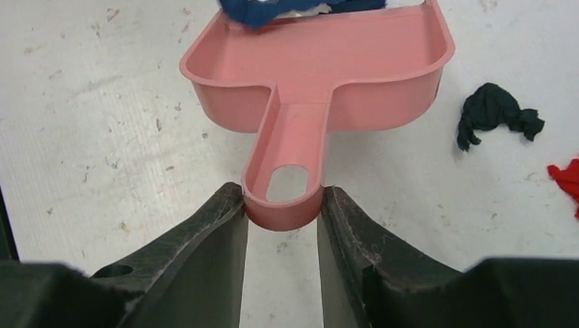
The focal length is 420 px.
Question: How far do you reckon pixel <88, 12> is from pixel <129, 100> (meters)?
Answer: 0.102 m.

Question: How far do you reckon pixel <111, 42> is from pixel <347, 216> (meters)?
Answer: 0.368 m.

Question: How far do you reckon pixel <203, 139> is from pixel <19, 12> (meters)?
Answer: 0.228 m.

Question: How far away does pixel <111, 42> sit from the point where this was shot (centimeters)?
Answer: 39.8 cm.

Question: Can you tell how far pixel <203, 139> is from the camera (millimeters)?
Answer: 385 mm.

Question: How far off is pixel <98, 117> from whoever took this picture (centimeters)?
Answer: 39.0 cm.

